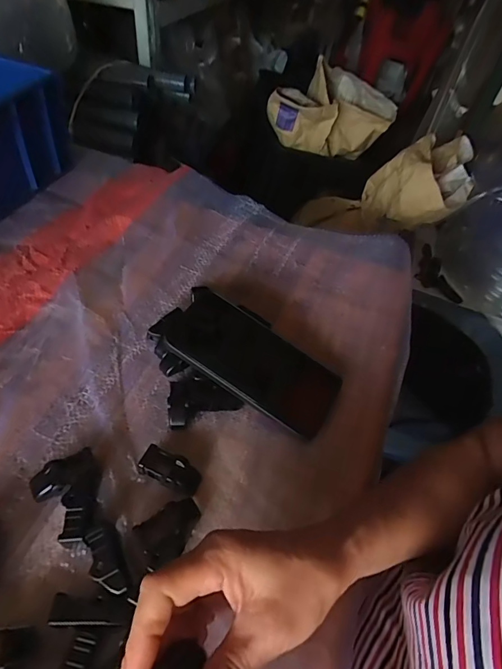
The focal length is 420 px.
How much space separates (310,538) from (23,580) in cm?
20.4

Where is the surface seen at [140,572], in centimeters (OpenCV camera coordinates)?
(-7.5, 16.2, 28.4)

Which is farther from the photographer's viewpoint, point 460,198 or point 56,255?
point 460,198

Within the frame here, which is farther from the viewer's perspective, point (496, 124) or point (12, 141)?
point (496, 124)

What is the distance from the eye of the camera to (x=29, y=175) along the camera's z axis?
1.799ft

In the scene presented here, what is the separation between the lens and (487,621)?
184mm

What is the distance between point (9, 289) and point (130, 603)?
339 millimetres

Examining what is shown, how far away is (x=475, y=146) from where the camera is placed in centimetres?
88.9

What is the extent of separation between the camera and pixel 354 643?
1.049 feet

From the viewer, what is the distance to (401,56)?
6.790 feet

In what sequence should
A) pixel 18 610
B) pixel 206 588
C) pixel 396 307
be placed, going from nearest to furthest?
pixel 206 588, pixel 18 610, pixel 396 307

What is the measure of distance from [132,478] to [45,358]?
0.501 feet

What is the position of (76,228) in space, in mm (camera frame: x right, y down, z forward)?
(-219, -133, 525)

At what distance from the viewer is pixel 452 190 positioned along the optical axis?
0.881 m

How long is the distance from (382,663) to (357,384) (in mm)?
217

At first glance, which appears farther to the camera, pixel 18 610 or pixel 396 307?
pixel 396 307

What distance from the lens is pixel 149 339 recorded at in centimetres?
42.4

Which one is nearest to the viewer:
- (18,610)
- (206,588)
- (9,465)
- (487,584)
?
(487,584)

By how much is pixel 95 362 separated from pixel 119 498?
0.134 metres

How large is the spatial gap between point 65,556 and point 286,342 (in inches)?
10.03

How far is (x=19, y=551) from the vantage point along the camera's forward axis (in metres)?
0.302

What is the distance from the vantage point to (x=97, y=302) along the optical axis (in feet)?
1.476

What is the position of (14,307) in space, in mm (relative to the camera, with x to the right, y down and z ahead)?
(-245, -28, 433)
